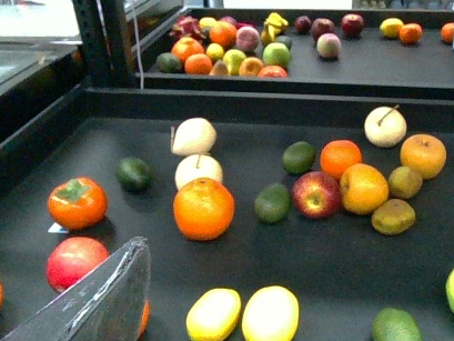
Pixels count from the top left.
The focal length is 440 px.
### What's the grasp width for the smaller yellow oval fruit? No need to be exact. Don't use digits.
six centimetres

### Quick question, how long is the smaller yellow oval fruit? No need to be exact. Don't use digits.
eight centimetres

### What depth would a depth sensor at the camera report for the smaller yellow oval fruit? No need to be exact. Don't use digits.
fifty-four centimetres

